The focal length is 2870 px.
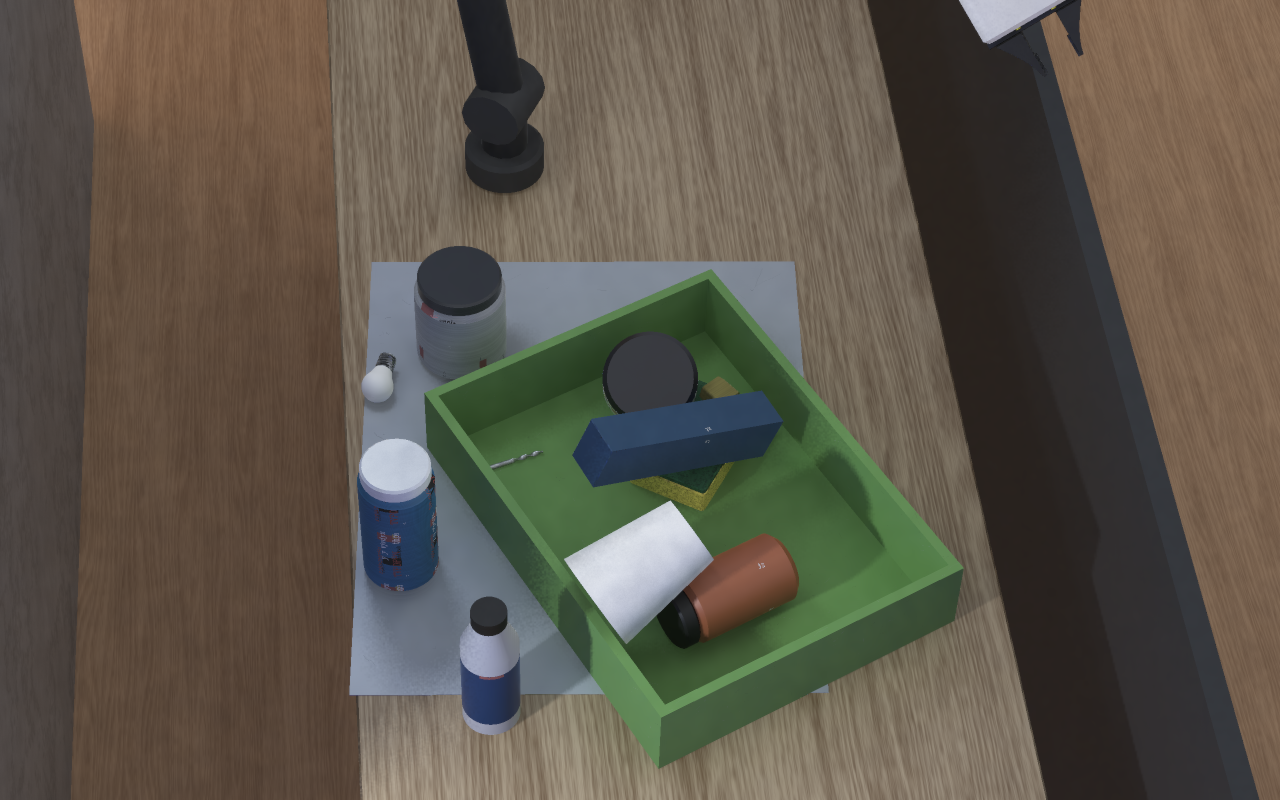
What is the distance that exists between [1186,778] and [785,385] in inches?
20.48

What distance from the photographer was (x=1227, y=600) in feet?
11.746

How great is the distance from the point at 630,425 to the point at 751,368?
8.66 inches

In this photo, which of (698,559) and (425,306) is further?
(425,306)

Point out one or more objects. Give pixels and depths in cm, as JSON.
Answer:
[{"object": "bulb", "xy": [380, 379], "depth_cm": 260.9}]

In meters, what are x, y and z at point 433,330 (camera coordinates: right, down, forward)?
(-0.187, -0.063, 2.599)

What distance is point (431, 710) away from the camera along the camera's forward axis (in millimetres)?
2410

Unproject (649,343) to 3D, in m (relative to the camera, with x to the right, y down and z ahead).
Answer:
(0.008, -0.050, 2.549)

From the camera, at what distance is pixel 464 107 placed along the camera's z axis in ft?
8.994

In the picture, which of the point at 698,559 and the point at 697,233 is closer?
the point at 698,559

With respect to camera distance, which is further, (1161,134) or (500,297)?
(1161,134)

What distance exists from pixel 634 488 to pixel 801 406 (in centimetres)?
16.6

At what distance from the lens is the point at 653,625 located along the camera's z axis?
2468 mm

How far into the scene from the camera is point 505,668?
2329mm

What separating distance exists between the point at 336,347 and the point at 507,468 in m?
1.281

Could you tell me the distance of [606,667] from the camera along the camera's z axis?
7.847 feet

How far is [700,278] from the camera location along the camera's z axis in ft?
8.648

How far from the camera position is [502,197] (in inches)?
110.39
